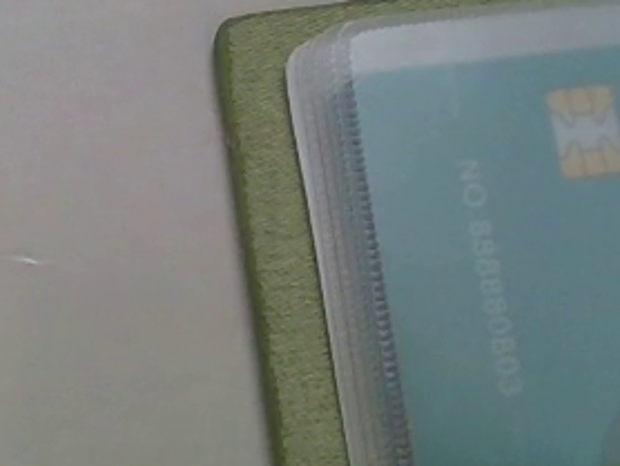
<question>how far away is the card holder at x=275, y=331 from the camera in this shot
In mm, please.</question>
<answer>104 mm</answer>
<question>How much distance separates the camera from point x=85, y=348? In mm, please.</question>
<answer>100 mm</answer>
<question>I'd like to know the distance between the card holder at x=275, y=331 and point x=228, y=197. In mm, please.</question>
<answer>17 mm</answer>
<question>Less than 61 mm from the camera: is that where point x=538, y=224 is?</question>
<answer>no</answer>
